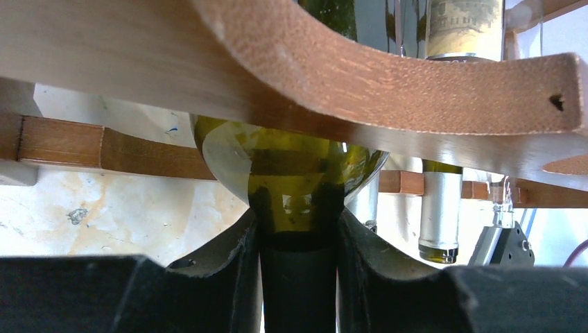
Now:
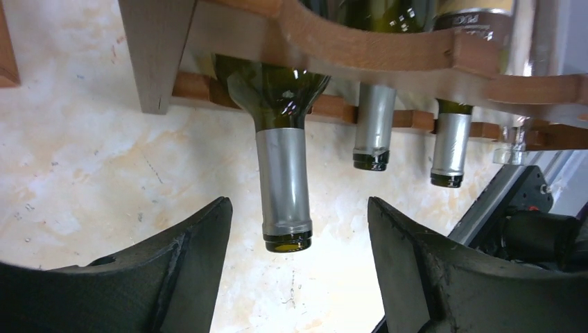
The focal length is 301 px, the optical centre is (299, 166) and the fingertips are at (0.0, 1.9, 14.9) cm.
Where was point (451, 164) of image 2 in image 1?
[443, 234]
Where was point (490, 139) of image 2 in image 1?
[479, 199]
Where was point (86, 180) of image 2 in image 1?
out of view
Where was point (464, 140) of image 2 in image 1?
[458, 204]
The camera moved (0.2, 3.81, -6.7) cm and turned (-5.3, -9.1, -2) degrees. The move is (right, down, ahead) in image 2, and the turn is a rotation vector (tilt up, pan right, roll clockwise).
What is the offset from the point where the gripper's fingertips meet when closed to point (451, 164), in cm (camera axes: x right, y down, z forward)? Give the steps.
In image 1: (443, 234)
Lens distortion: small
Without the rotation = (443, 234) rotated by (5.3, 9.1, 2) degrees = (501, 216)
Shift in y = 216 - 164 = 52 px
Pixels from centre = 216 - 166 = 50 px
Depth = (focal length * move down - pixels from centre * move ahead) / shift = (301 * 3.81 - 50 * (-6.7)) / 52 = (1146.81 - (-335)) / 52 = 1481.81 / 52 = 28.5 cm
Right of the camera = (x - centre x) * depth / focal length = (451 - 299) * 28.5 / 301 = 14.4 cm
Down from the camera = (y - centre y) * depth / focal length = (164 - 166) * 28.5 / 301 = -0.2 cm
From the fingertips = (right, down, depth) - fingertips = (14.4, -0.2, 28.5) - (0.0, 1.9, 14.9) = (14.4, -2.1, 13.6) cm
If I closed now, would that point be between the fingertips? no
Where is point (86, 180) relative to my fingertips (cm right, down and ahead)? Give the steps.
In image 1: out of view, so can't triangulate
Estimated depth ~ 18.7 cm
Right of the camera ~ -13.4 cm
Down from the camera ~ 0.9 cm
From the fingertips = (right, down, depth) - fingertips = (-13.4, 0.9, 18.7) - (0.0, 1.9, 14.9) = (-13.4, -1.0, 3.8) cm
If I closed now, would that point be between the fingertips? no
